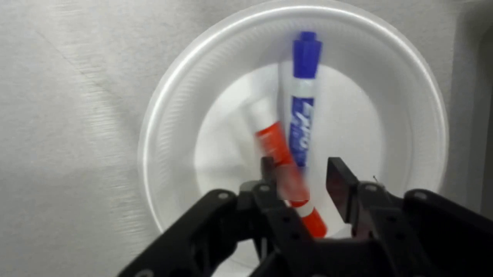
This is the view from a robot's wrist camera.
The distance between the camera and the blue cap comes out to 17.1 centimetres.
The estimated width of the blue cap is 1.6 centimetres.
